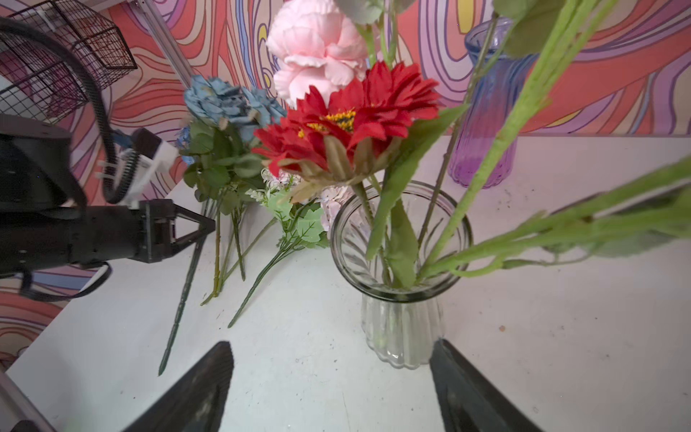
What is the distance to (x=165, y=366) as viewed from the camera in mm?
380

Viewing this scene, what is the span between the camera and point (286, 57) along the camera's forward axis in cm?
15.2

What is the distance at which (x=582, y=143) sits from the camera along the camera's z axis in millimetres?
447

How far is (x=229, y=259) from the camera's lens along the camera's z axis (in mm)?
481

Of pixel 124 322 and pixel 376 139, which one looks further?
pixel 124 322

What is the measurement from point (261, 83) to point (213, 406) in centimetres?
74.9

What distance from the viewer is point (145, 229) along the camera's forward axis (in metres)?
0.27

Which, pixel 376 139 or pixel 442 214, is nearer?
pixel 376 139

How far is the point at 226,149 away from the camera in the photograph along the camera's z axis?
0.35 m

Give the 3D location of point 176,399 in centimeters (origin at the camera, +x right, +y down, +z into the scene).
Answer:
(-4.0, 4.5, 6.3)

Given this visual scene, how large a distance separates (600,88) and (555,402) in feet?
1.62

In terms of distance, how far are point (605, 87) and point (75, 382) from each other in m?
1.02

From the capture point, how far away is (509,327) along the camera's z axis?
0.30 metres

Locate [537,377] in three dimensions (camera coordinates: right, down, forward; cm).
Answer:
(23.0, 16.9, 27.0)

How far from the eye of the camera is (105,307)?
48.5 centimetres

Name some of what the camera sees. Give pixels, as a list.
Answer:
- purple vase (486, 130)

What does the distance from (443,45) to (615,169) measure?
1.160ft

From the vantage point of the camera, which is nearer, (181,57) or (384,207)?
(384,207)
